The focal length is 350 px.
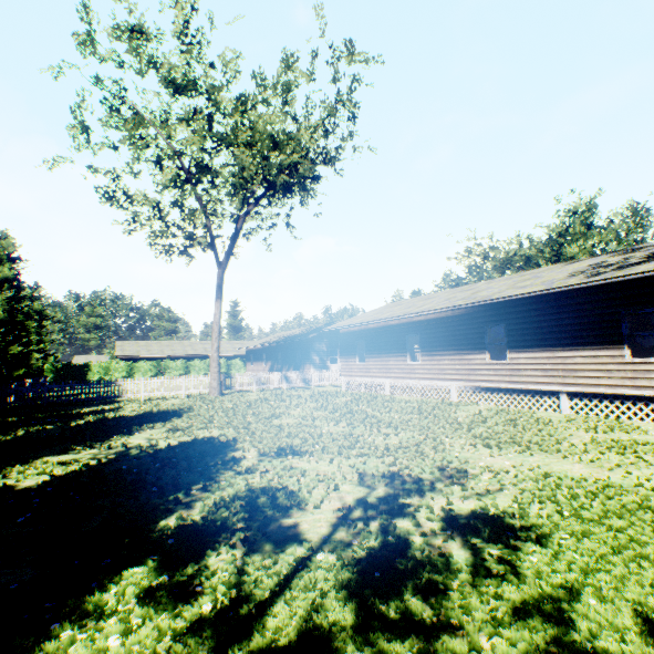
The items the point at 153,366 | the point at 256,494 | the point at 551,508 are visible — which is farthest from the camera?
the point at 153,366

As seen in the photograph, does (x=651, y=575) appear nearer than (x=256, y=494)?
Yes

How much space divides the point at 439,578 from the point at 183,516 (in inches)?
137

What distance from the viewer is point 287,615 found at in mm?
3034

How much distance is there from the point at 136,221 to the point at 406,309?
56.1ft

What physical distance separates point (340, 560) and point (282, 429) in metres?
7.55

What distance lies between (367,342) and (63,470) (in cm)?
1744

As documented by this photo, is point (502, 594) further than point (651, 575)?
No

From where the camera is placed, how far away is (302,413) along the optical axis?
49.2ft

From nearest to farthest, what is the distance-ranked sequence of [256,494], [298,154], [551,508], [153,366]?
[551,508], [256,494], [298,154], [153,366]

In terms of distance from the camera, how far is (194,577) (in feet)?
11.9

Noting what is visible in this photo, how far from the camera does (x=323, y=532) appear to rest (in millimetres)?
4577

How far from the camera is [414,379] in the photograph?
19033 millimetres

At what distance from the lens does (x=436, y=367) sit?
17685 mm

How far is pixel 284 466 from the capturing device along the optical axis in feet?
24.3

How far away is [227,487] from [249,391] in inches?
857

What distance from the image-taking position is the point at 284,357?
39014 mm

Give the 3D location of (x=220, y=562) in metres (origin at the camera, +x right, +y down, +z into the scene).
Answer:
(-1.17, 2.60, 3.92)

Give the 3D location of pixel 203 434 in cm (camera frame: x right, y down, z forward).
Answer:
(-385, 336, 1115)

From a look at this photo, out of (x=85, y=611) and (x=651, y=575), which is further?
(x=651, y=575)

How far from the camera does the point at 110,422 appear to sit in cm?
1322

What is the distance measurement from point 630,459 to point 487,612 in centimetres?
620

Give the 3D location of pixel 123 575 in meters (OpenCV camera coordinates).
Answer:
(-2.11, 2.59, 3.72)
